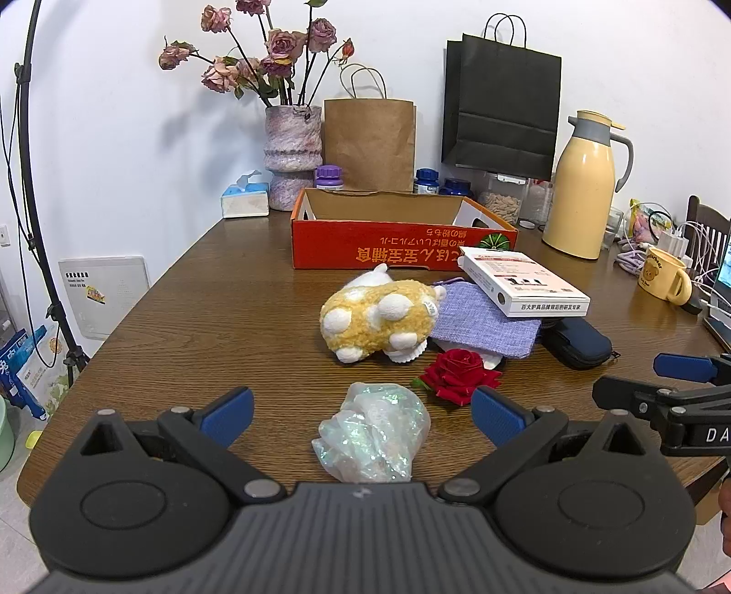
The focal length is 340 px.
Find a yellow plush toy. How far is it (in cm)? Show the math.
Location: (379, 320)
Opposite edges: (328, 299), (427, 338)
Apparent size = sqrt((427 - 328)^2 + (338 - 299)^2) = 106 px
Physical size: about 8.6 cm
Depth = focal length * physical size / apparent size = 340 * 8.6 / 106 = 27.6 cm
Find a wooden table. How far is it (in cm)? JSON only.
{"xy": [183, 320], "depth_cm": 33.5}
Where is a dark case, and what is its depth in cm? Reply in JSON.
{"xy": [578, 343], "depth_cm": 29.5}
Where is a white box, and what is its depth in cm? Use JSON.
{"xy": [521, 281], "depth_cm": 30.7}
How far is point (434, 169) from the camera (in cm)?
79.5
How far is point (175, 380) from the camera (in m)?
0.257
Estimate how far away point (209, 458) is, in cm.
6.7
